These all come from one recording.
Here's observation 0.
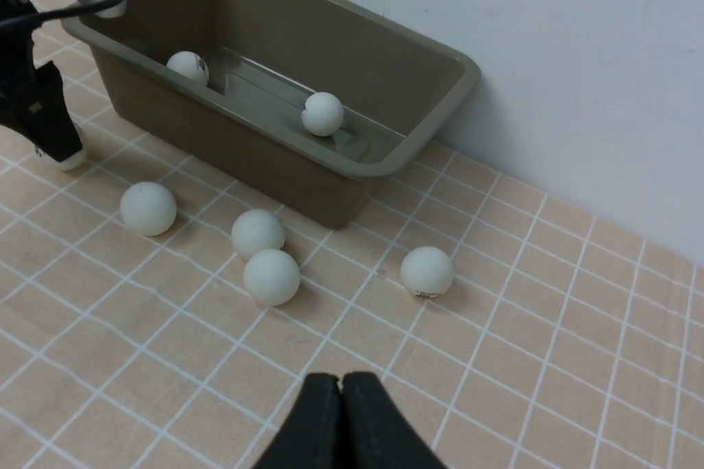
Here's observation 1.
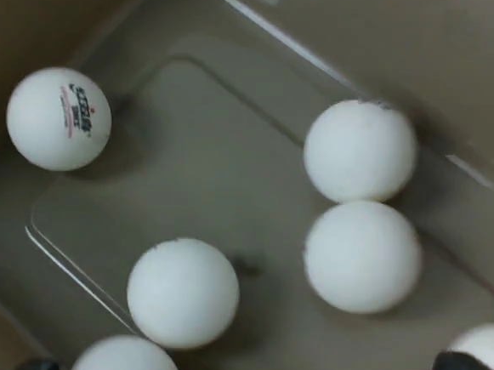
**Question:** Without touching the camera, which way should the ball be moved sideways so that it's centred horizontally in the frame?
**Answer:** right

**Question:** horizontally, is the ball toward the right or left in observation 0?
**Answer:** left

